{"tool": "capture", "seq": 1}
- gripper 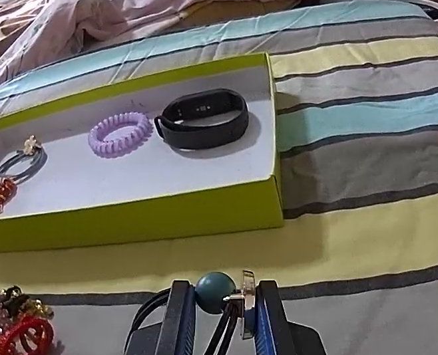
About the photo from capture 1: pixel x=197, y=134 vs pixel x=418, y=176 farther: Pixel x=197, y=134.
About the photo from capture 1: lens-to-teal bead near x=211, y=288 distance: 11.9 centimeters.
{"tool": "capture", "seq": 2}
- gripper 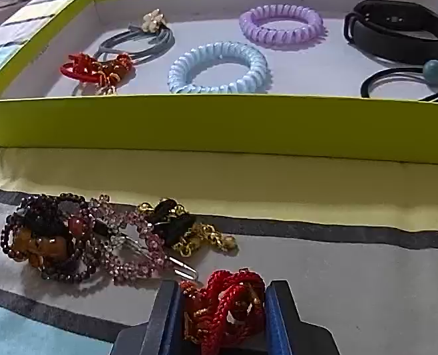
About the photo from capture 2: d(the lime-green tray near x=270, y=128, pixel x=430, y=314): 9.3 centimeters.
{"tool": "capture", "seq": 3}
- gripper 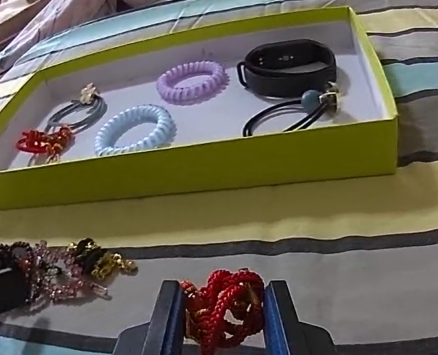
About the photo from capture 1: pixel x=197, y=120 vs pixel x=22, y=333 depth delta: 12.7 centimeters.
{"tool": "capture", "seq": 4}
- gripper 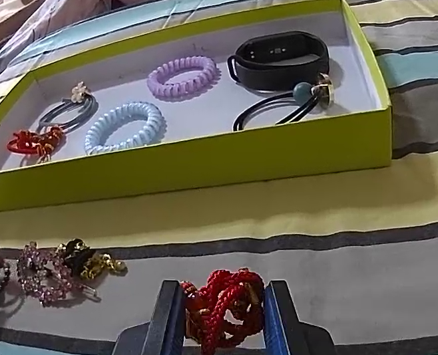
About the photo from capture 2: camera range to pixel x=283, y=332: 9.2 centimeters.
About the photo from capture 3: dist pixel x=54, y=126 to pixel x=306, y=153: 20.7 centimeters.
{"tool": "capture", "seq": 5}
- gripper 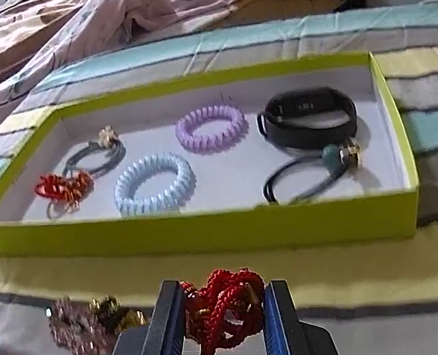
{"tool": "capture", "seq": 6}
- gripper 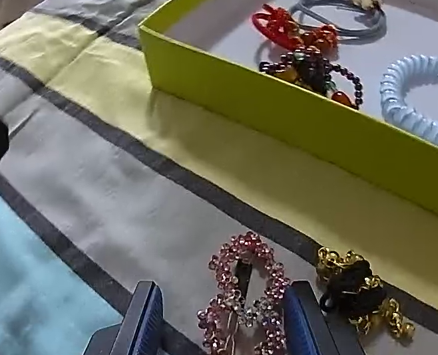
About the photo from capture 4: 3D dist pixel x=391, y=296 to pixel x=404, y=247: 2.4 centimeters.
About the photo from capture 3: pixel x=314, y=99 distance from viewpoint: 23.4 centimeters.
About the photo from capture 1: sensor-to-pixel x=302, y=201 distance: 22.2 centimeters.
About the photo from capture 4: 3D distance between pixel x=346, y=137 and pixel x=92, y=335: 14.1 centimeters.
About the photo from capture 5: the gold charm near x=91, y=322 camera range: 18.9 centimeters.
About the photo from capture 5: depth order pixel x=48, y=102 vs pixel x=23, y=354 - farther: Pixel x=48, y=102.
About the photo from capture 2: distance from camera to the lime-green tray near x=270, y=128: 16.2 centimeters.
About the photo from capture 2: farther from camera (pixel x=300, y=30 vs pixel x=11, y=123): Pixel x=300, y=30.
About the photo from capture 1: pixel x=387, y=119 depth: 25.4 centimeters.
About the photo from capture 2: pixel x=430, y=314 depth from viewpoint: 11.6 centimeters.
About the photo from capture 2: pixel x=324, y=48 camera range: 22.5 centimeters.
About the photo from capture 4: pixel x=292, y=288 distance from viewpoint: 15.5 centimeters.
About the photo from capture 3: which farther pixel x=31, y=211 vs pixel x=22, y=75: Pixel x=22, y=75.
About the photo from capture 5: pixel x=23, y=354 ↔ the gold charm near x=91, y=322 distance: 5.3 centimeters.
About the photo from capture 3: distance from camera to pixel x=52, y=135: 29.0 centimeters.
